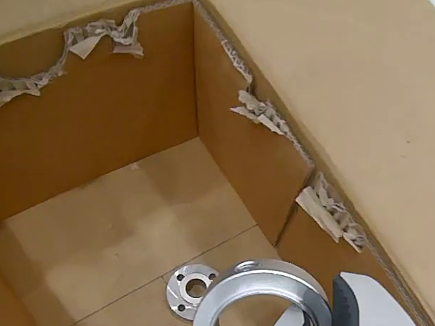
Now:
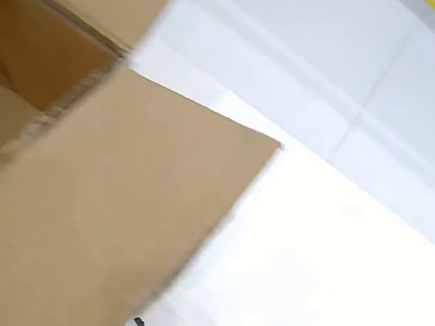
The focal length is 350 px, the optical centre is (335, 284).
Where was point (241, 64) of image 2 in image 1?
hidden
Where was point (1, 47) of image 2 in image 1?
[301, 238]
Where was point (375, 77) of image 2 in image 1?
out of view
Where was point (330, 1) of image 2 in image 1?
out of view
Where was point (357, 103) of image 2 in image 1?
out of view
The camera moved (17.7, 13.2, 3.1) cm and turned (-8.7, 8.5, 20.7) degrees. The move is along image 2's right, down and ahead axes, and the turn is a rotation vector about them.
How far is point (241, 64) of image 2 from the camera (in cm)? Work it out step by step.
Match in image 1: hidden, so can't triangulate
Depth ≈ 111.3 cm
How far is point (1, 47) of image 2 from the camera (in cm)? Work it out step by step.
Match in image 1: (301, 238)
Lens distortion: too large to triangulate
Depth ≈ 25.5 cm
